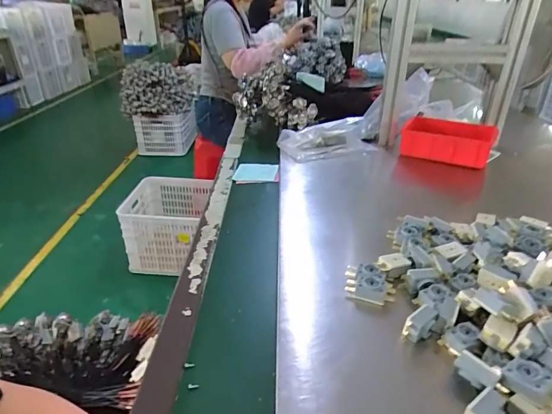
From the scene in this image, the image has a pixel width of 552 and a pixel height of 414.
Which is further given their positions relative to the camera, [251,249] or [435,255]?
[251,249]

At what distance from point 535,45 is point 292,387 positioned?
1.842 m

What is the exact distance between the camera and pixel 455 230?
0.593 meters

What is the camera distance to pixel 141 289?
184.6 centimetres

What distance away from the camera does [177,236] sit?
170.3 cm

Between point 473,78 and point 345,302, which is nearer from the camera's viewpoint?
point 345,302

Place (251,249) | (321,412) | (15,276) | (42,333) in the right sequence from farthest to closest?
1. (15,276)
2. (42,333)
3. (251,249)
4. (321,412)

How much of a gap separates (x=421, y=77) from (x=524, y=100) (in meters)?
1.292

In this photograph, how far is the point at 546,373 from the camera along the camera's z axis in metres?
0.348

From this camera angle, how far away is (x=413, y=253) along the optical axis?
55.5 centimetres

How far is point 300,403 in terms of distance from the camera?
35.8 cm

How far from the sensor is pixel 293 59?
5.594 ft

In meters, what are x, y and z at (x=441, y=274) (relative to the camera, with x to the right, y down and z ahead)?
(0.216, 0.088, 0.502)

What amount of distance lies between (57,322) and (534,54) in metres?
2.012

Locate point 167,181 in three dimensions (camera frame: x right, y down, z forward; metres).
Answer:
(-0.556, -0.130, 1.978)

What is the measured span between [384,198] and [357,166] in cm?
10.6

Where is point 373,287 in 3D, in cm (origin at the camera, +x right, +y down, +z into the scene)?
(12.2, 10.1, 47.9)

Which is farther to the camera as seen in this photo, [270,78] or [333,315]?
[270,78]

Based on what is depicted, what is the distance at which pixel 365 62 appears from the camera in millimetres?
1882

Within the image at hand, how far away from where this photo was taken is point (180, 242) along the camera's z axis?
5.583 ft

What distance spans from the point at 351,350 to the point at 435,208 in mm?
647

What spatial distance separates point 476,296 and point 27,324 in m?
0.868

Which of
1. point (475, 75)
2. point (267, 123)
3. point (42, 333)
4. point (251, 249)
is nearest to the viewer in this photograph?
point (251, 249)
